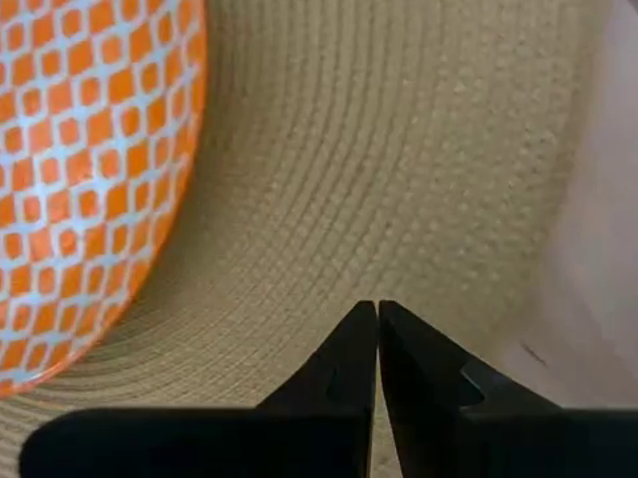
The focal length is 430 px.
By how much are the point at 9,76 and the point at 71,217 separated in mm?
58

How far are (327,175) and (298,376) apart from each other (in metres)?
0.07

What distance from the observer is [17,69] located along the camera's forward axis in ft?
0.53

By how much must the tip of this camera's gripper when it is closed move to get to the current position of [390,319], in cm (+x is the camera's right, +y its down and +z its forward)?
(0.1, -0.2, -1.8)

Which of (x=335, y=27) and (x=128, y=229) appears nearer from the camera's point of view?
(x=335, y=27)

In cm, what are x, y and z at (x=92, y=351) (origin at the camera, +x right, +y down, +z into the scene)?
(-8.4, 4.2, 16.2)

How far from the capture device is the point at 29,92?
0.526 feet

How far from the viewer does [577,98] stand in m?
0.11

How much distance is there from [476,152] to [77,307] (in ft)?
0.46

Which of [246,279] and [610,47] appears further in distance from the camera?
[246,279]

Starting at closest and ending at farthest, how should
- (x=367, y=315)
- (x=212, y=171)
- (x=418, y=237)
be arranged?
(x=367, y=315) → (x=418, y=237) → (x=212, y=171)

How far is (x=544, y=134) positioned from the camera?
0.361 ft

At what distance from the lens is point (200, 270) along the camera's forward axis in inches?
5.72

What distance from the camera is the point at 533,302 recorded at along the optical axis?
11.0 cm

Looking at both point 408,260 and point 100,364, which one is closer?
point 408,260

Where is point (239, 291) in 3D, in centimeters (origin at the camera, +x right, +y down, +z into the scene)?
(-2.5, 1.7, 13.9)

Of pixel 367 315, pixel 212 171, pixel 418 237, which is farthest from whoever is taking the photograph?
pixel 212 171

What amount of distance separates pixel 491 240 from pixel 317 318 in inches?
2.13

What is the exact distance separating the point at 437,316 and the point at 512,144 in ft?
0.17

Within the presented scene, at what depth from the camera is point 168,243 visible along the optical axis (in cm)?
14.9

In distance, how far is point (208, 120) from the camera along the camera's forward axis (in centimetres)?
14.4

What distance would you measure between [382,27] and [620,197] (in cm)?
7.9

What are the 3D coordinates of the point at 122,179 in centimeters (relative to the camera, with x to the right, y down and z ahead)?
(-6.7, -2.0, 14.9)

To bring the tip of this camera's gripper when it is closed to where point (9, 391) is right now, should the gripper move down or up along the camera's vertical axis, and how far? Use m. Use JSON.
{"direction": "down", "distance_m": 0.034}

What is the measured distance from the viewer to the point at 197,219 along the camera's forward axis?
0.15 meters

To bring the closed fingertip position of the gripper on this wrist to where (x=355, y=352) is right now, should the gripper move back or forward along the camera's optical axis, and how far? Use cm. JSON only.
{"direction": "back", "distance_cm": 3.5}

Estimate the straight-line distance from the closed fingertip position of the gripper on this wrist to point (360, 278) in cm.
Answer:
1.8
